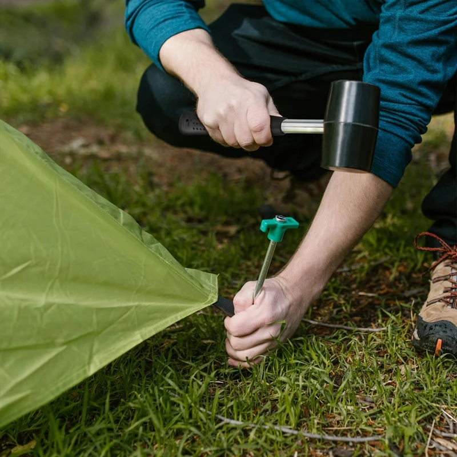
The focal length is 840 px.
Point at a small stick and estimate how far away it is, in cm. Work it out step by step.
Pixel: (286, 429)
Edges: (161, 388), (382, 437)
Size in pixels = √((382 - 161)² + (437 - 388)²) = 226 px
Real size ≈ 23.1 cm
Depth = focal length · real size / size in pixels = 840 · 23.1 / 226 = 85.9 cm
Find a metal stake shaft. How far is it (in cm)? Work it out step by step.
Pixel: (264, 268)
Edges: (254, 300), (273, 241)
Size in pixels = √((273 - 254)² + (300 - 241)²) = 62 px
Real size ≈ 6.8 cm
Depth = focal length · real size / size in pixels = 840 · 6.8 / 62 = 92.1 cm
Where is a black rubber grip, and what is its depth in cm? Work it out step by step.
Pixel: (199, 128)
Edges: (178, 124), (280, 125)
Size in pixels = √((280 - 178)² + (125 - 124)²) = 102 px
Real size ≈ 12.3 cm
Depth = focal length · real size / size in pixels = 840 · 12.3 / 102 = 101.3 cm
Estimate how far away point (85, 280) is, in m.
0.871
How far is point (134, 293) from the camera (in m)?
0.894
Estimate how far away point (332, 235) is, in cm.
96.7
